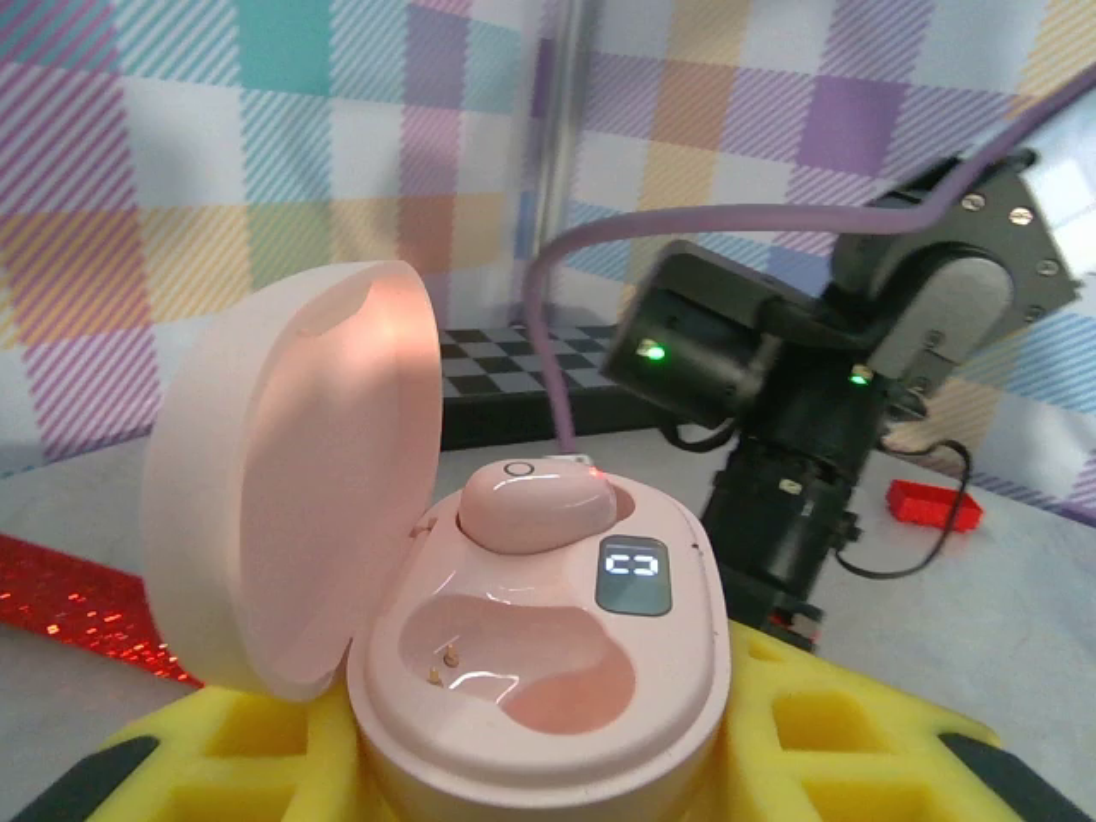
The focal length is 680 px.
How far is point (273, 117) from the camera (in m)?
0.547
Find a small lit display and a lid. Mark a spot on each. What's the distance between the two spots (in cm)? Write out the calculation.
Small lit display: pixel (632, 562), depth ≈ 8.0 cm
Lid: pixel (274, 480), depth ≈ 7.0 cm
Difference across the image ≈ 4.0 cm
Depth difference = 8.0 - 7.0 = 1.0 cm
Distance = √(difference across the image² + depth difference²) = √(4.0² + 1.0²) = 4.1 cm
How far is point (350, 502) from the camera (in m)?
0.089
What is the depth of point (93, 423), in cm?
50.5
